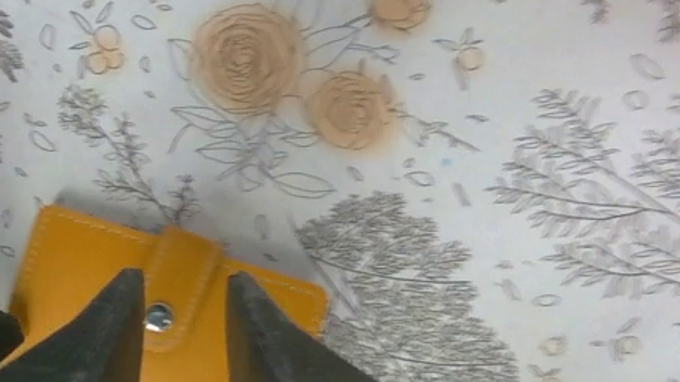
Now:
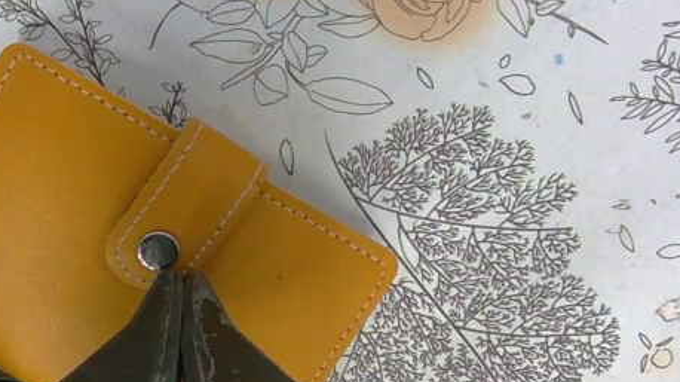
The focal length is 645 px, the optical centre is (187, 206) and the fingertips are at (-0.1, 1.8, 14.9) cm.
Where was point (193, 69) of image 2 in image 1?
[198, 166]
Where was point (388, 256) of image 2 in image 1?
[328, 293]
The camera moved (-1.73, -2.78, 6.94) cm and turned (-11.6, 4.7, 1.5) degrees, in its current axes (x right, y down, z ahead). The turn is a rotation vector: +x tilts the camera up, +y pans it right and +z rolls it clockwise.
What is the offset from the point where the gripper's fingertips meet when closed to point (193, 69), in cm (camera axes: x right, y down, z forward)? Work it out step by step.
Match in image 1: (198, 166)
Lens distortion: small
Corrected for the turn = (198, 166) rotated by (11.6, -4.7, -1.5) degrees = (141, 32)
Parallax in x = 141 - 193 = -52 px
Pixels from centre = 141 - 187 = -46 px
Depth = (focal length · move right - pixels from centre · move ahead) / parallax = (645 · (-1.73) - (-46) · 6.94) / (-52) = (-1115.85 - (-319.24)) / (-52) = -796.61 / (-52) = 15.3 cm
Right of the camera = (x - centre x) · depth / focal length = (193 - 187) · 15.3 / 645 = 0.1 cm
Down from the camera = (y - centre y) · depth / focal length = (69 - 206) · 15.3 / 645 = -3.2 cm
Offset = (right, down, depth) - fingertips = (0.1, -3.2, 15.3) - (-0.1, 1.8, 14.9) = (0.2, -5.0, 0.4) cm
Between the fingers? no
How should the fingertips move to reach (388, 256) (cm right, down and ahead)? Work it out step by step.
Match in image 1: (328, 293)
Lens distortion: small
Corrected for the turn = (328, 293) rotated by (11.6, -4.7, -1.5) degrees = (273, 159)
Parallax in x = 273 - 388 = -115 px
Pixels from centre = 273 - 187 = 86 px
Depth = (focal length · move right - pixels from centre · move ahead) / parallax = (645 · (-1.73) - 86 · 6.94) / (-115) = (-1115.85 - 596.84) / (-115) = -1712.69 / (-115) = 14.9 cm
Right of the camera = (x - centre x) · depth / focal length = (388 - 187) · 14.9 / 645 = 4.6 cm
Down from the camera = (y - centre y) · depth / focal length = (256 - 206) · 14.9 / 645 = 1.2 cm
Offset = (right, down, depth) - fingertips = (4.6, 1.2, 14.9) - (-0.1, 1.8, 14.9) = (4.7, -0.6, 0.0) cm
Between the fingers? maybe
